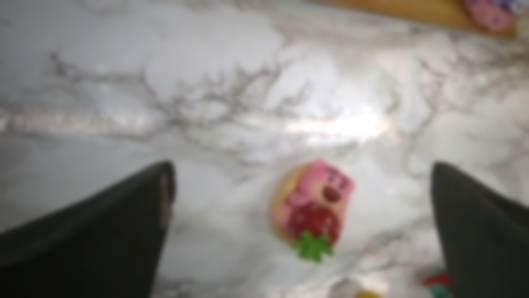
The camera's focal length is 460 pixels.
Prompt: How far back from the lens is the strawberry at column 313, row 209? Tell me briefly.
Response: 28.6 cm.

